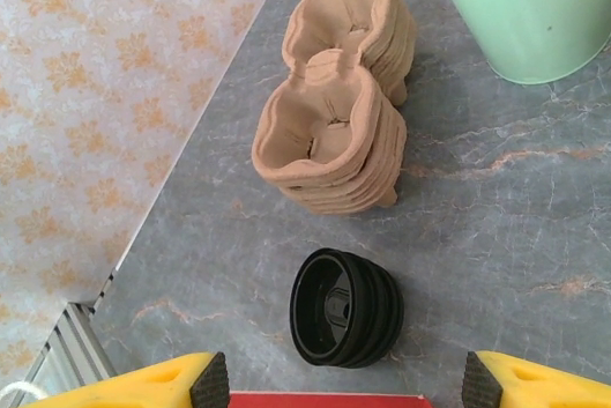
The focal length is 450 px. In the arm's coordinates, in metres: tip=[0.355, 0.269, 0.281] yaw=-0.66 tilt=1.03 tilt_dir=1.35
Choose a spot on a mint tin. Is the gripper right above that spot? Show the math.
Mint tin: pixel (523, 9)
Going straight down, the gripper lands at: (577, 397)
Offset right in the image ≈ 0.031 m (as if seen from straight overhead; perspective puts the point's pixel left of the landing spot)
Offset up in the image ≈ 0.237 m
Image right, in the arm's axes = (cos(yaw), sin(yaw)) = (cos(-0.66), sin(-0.66)) = (0.790, -0.613)
Image up, in the arm's axes = (-sin(yaw), cos(yaw)) = (0.613, 0.790)
Move = offset right × image right + offset up × image up = 0.031 × (0.790, -0.613) + 0.237 × (0.613, 0.790) = (0.170, 0.168) m
Target = tip + move = (0.355, 0.269) + (0.170, 0.168) = (0.525, 0.437) m
Length of the move = √(0.170² + 0.168²) = 0.239 m
Lined up (within 0.02 m)? 0.239 ≥ 0.02, so no
